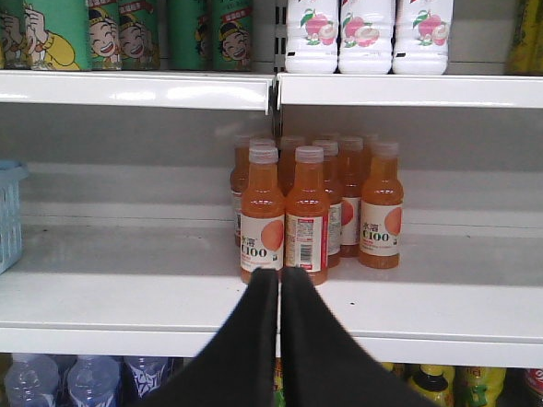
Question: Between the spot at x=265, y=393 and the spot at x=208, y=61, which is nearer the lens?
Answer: The spot at x=265, y=393

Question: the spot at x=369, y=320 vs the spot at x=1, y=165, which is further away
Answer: The spot at x=1, y=165

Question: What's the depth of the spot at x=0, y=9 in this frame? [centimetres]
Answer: Approx. 51.3cm

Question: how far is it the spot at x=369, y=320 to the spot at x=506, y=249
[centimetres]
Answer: Approx. 37.3cm

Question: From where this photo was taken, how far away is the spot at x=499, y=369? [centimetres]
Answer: Approx. 70.8cm

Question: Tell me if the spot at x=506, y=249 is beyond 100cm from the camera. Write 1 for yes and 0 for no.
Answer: 0

